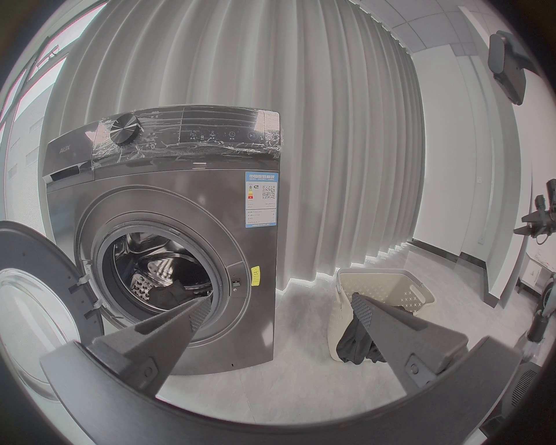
Operator: In the camera's frame, with x right, y down, z forward, what is the (x, y, z) position of the blue-and-white label in centimetres?
Robot: (-3.2, -7.3, 28.8)
Operator: Write the position of the small yellow sticker relative to the camera as x, y, z, in centimetres, using the axes x right, y down, z forward.
Robot: (-5.1, 11.3, 33.6)
